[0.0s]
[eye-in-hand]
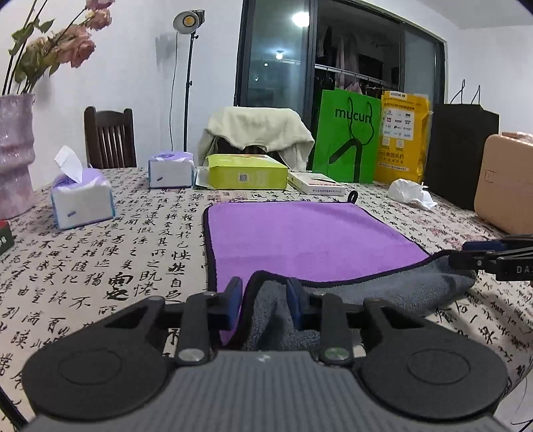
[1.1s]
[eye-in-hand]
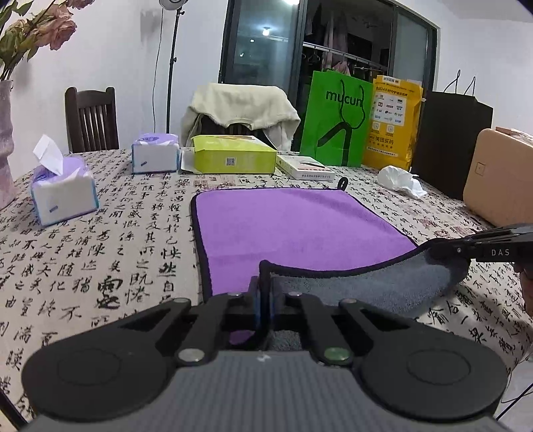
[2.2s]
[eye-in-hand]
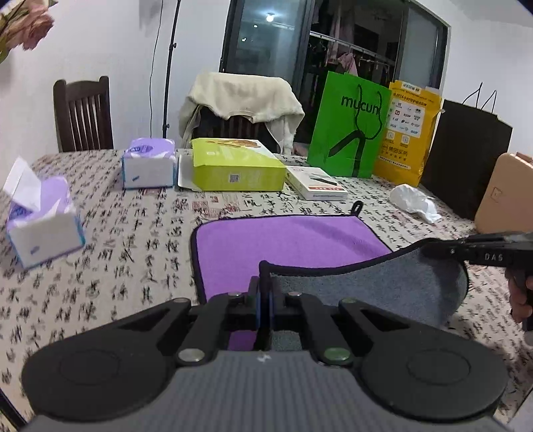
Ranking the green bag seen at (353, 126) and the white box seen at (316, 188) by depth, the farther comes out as the green bag.
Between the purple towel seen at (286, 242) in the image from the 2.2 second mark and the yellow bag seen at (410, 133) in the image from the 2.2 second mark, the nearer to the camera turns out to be the purple towel.
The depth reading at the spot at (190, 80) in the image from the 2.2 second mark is 1.52 metres.
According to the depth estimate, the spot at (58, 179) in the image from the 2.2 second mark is 0.26 metres from the camera.
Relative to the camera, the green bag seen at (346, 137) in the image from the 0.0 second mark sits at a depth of 0.65 metres.
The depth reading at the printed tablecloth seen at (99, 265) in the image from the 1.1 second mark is 0.21 metres.
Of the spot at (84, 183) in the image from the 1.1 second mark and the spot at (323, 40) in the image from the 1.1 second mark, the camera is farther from the spot at (323, 40) in the image from the 1.1 second mark.
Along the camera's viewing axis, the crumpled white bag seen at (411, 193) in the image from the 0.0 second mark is 0.52 metres out.
